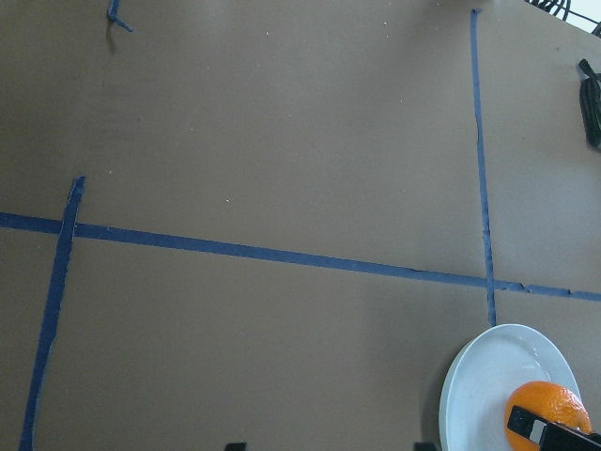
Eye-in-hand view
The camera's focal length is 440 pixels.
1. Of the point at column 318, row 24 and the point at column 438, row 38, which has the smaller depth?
The point at column 318, row 24.
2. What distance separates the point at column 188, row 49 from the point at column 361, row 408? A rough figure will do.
13 inches.
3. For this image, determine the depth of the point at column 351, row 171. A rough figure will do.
17 inches.
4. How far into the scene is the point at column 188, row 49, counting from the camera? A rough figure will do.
15 inches.
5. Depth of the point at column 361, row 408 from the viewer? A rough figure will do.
15 inches.
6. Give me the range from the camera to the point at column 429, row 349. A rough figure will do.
16 inches.
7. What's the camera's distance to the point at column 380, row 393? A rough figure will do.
15 inches.
